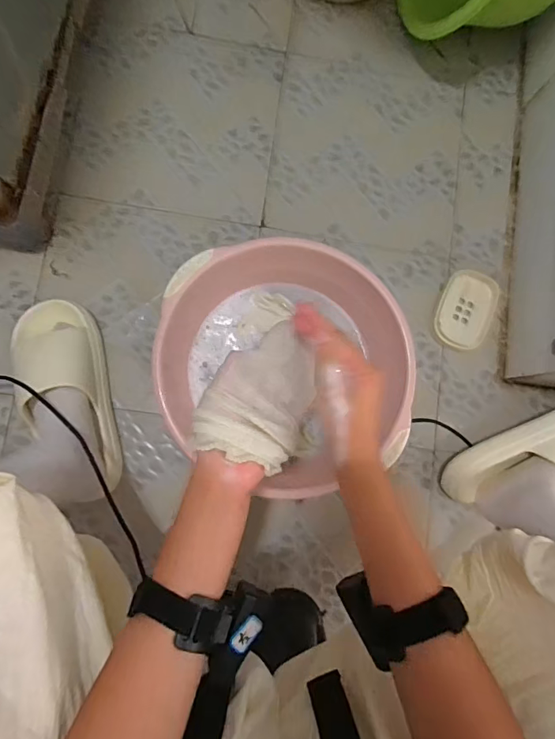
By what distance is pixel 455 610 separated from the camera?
30.4 cm

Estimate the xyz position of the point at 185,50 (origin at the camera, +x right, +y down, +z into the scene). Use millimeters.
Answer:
(-143, -498, 684)

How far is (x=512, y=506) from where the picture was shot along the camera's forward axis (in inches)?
22.62

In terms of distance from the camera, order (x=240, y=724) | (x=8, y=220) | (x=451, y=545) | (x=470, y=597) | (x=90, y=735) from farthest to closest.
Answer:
(x=451, y=545), (x=8, y=220), (x=470, y=597), (x=240, y=724), (x=90, y=735)

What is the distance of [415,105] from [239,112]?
0.288 m

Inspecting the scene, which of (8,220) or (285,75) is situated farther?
(285,75)

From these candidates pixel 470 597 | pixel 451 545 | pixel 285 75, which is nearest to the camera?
pixel 470 597

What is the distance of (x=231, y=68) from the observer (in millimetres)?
684

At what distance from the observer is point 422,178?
0.689 m

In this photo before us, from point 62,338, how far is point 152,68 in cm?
44.5

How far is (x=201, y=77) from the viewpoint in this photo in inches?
26.74

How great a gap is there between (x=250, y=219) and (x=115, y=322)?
252 millimetres

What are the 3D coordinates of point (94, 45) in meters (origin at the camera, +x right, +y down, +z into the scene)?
(-0.282, -0.500, 0.681)

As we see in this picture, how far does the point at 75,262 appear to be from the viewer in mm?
644

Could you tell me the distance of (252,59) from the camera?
0.687 meters

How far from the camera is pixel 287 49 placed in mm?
694

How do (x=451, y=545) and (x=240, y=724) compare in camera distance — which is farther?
(x=451, y=545)

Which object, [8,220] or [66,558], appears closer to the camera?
[66,558]

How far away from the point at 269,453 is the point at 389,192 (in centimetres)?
50.0

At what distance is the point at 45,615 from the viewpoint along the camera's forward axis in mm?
314

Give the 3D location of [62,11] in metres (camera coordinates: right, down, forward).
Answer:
(-0.277, -0.464, 0.570)

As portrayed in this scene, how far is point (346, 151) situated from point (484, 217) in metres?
0.245

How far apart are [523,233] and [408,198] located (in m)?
0.181
